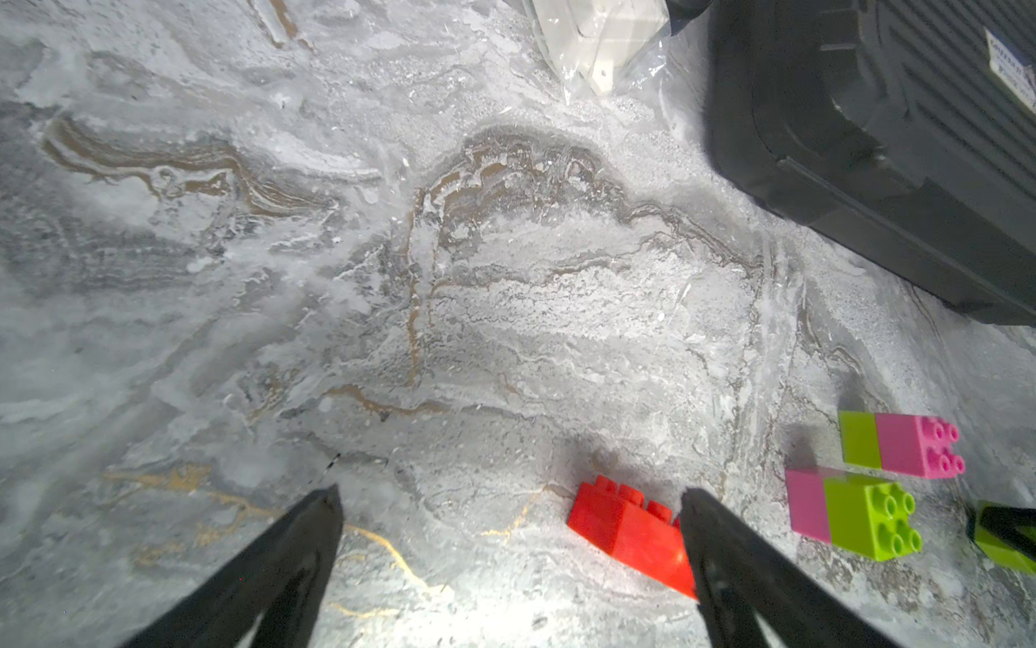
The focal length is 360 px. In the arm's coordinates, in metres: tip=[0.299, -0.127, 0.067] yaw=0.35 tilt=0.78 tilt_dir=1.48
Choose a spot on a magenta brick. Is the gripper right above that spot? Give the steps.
Magenta brick: at (915, 439)
Going straight down, the gripper lands at: (456, 470)
Error right in the image ≈ 0.253 m
Error up in the image ≈ 0.004 m
Image right, in the arm's axes = (cos(yaw), sin(yaw)) = (cos(0.35), sin(0.35)) = (0.939, 0.343)
Image up, in the arm's axes = (-sin(yaw), cos(yaw)) = (-0.343, 0.939)
Move = error right × image right + error up × image up = 0.253 × (0.939, 0.343) + 0.004 × (-0.343, 0.939) = (0.236, 0.091) m
Goal = tip + move = (0.299, -0.127) + (0.236, 0.091) = (0.535, -0.036) m
Length of the move = √(0.236² + 0.091²) = 0.253 m
Lined up (within 0.02 m)? 0.253 ≥ 0.02, so no
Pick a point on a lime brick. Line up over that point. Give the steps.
Lime brick: at (868, 503)
Going straight down, the gripper lands at: (456, 470)
Error right in the image ≈ 0.198 m
Error up in the image ≈ -0.021 m
Image right, in the arm's axes = (cos(yaw), sin(yaw)) = (cos(0.35), sin(0.35)) = (0.939, 0.343)
Image up, in the arm's axes = (-sin(yaw), cos(yaw)) = (-0.343, 0.939)
Move = error right × image right + error up × image up = 0.198 × (0.939, 0.343) + (-0.021) × (-0.343, 0.939) = (0.193, 0.048) m
Goal = tip + move = (0.299, -0.127) + (0.193, 0.048) = (0.492, -0.079) m
Length of the move = √(0.193² + 0.048²) = 0.199 m
Lined up before the move (within 0.02 m)? 0.199 ≥ 0.02, so no
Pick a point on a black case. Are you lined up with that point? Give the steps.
Black case: at (872, 131)
Going straight down, the gripper lands at: (456, 470)
Error right in the image ≈ 0.182 m
Error up in the image ≈ 0.144 m
Image right, in the arm's axes = (cos(yaw), sin(yaw)) = (cos(0.35), sin(0.35)) = (0.939, 0.343)
Image up, in the arm's axes = (-sin(yaw), cos(yaw)) = (-0.343, 0.939)
Move = error right × image right + error up × image up = 0.182 × (0.939, 0.343) + 0.144 × (-0.343, 0.939) = (0.122, 0.198) m
Goal = tip + move = (0.299, -0.127) + (0.122, 0.198) = (0.421, 0.071) m
Length of the move = √(0.122² + 0.198²) = 0.233 m
Lined up (within 0.02 m)? 0.233 ≥ 0.02, so no
